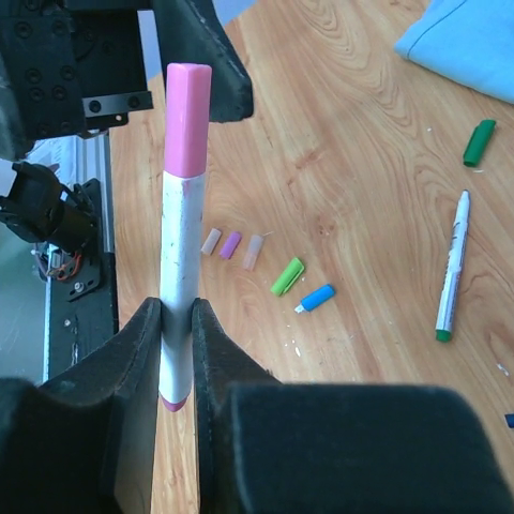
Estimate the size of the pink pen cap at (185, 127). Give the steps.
Actual size ≈ 2.9 cm
Opposite edges: (183, 177), (189, 65)
Size in pixels = √((189 - 183)² + (177 - 65)²) = 112 px
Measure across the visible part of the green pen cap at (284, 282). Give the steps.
Actual size ≈ 4.0 cm
Opposite edges: (275, 294), (301, 261)
Size in pixels = √((301 - 275)² + (294 - 261)²) = 42 px
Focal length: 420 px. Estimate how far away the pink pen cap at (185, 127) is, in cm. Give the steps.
Distance from the camera = focal length × actual size / size in pixels = 420 × 2.9 / 112 = 10.9 cm
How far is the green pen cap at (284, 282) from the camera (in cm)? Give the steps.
Distance from the camera = focal length × actual size / size in pixels = 420 × 4.0 / 42 = 40.0 cm
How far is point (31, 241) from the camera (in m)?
0.56
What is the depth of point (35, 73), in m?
0.18
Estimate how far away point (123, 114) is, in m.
0.21
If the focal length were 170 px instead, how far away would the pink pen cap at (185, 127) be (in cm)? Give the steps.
Distance from the camera = focal length × actual size / size in pixels = 170 × 2.9 / 112 = 4.4 cm
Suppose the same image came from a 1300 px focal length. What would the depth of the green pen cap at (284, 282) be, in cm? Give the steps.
Distance from the camera = focal length × actual size / size in pixels = 1300 × 4.0 / 42 = 123.8 cm
